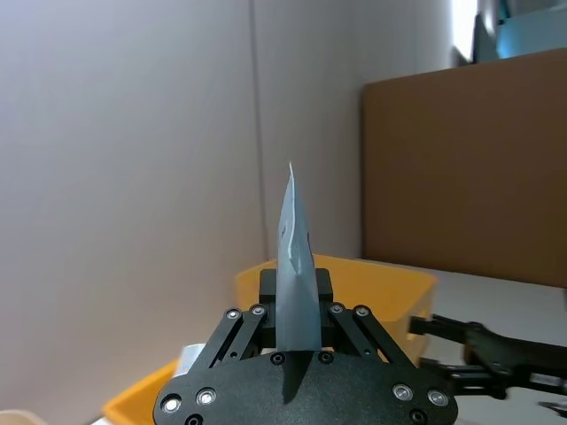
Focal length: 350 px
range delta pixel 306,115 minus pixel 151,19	31.8 centimetres
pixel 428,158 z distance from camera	88.8 centimetres
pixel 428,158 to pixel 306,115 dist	34.6 centimetres
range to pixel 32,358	38.1 centimetres
